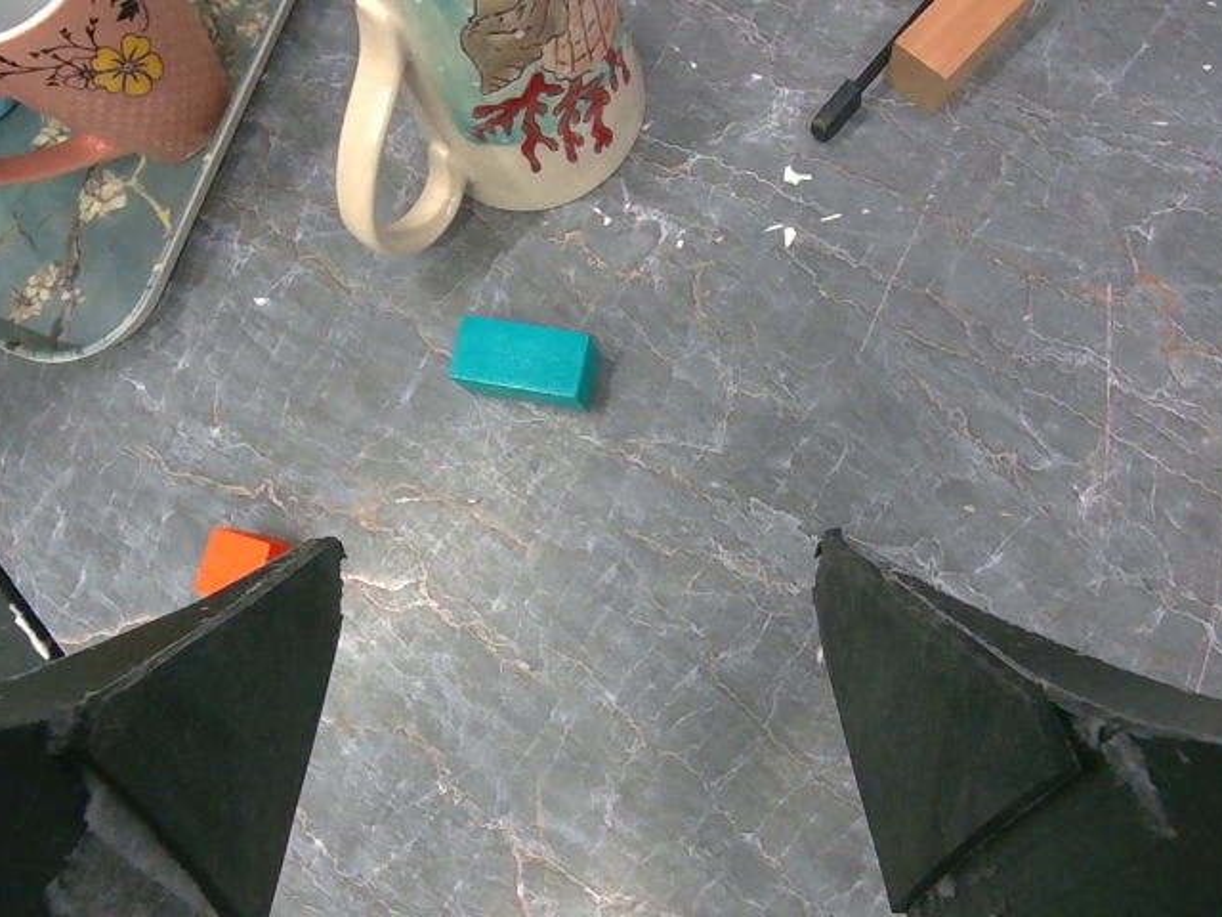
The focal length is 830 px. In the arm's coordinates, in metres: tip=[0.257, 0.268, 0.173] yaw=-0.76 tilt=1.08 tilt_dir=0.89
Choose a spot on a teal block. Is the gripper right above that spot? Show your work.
Teal block: at (526, 362)
Going straight down, the gripper lands at: (646, 588)
Gap right in the image ≈ -0.041 m
Gap up in the image ≈ 0.081 m
Image right, in the arm's axes = (cos(yaw), sin(yaw)) = (cos(-0.76), sin(-0.76)) = (0.725, -0.689)
Image up, in the arm's axes = (-sin(yaw), cos(yaw)) = (0.689, 0.725)
Move = gap right × image right + gap up × image up = -0.041 × (0.725, -0.689) + 0.081 × (0.689, 0.725) = (0.026, 0.087) m
New position = tip + move = (0.257, 0.268) + (0.026, 0.087) = (0.283, 0.355) m
Distance to move = √(0.026² + 0.087²) = 0.091 m
Lined up (within 0.02 m)? 0.091 ≥ 0.02, so no
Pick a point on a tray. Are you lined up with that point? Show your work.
Tray: at (29, 277)
Going straight down, the gripper lands at: (646, 588)
Gap right in the image ≈ -0.274 m
Gap up in the image ≈ 0.138 m
Image right, in the arm's axes = (cos(yaw), sin(yaw)) = (cos(-0.76), sin(-0.76)) = (0.725, -0.689)
Image up, in the arm's axes = (-sin(yaw), cos(yaw)) = (0.689, 0.725)
Move = gap right × image right + gap up × image up = -0.274 × (0.725, -0.689) + 0.138 × (0.689, 0.725) = (-0.104, 0.289) m
New position = tip + move = (0.257, 0.268) + (-0.104, 0.289) = (0.153, 0.557) m
Distance to move = √((-0.104)² + 0.289²) = 0.307 m
Lined up (within 0.02 m)? 0.307 ≥ 0.02, so no
